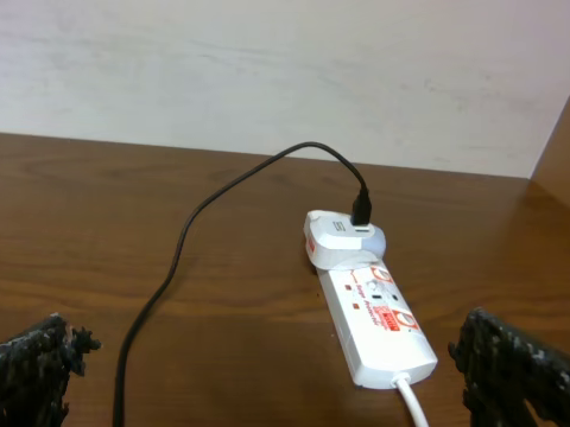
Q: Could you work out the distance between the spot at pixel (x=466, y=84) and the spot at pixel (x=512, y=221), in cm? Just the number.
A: 21.9
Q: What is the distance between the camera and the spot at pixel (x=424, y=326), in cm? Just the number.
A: 35.3
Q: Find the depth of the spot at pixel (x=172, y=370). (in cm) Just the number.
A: 26.8
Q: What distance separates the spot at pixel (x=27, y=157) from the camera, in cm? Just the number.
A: 49.7
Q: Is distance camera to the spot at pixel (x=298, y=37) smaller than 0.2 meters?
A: No
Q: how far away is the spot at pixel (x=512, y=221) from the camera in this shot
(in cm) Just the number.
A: 57.0
